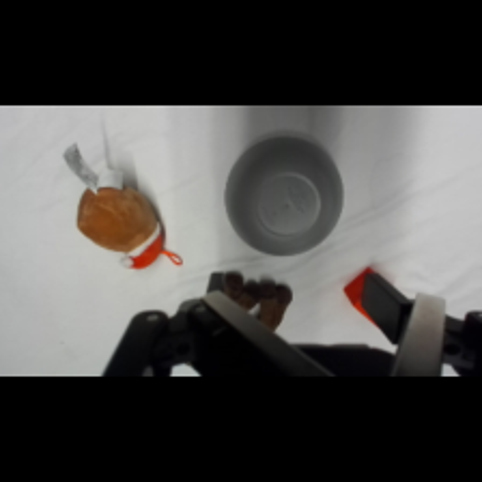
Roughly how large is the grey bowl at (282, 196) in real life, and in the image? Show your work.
Actual size ≈ 16.1 cm
Edges: (285, 136), (285, 254)
Size in pixels = 254 - 136 = 118 px
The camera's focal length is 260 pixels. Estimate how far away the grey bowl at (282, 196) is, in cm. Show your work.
Distance = focal length · actual size / size in pixels = 260 · 16.1 / 118 = 35.5 cm
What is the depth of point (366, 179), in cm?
38.1
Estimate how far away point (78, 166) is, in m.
0.31
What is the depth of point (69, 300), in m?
0.46
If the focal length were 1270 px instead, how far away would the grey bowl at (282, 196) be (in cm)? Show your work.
Distance = focal length · actual size / size in pixels = 1270 · 16.1 / 118 = 173.3 cm
